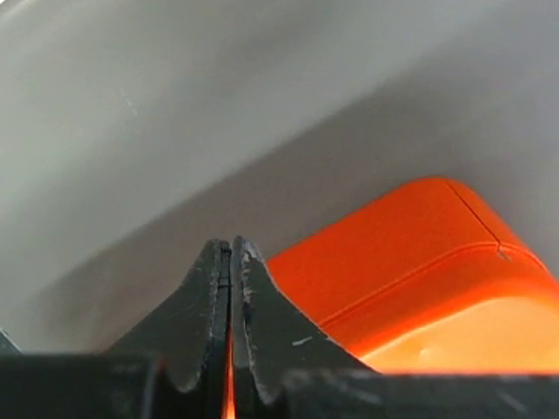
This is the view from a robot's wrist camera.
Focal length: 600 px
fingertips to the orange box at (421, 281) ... 54 mm
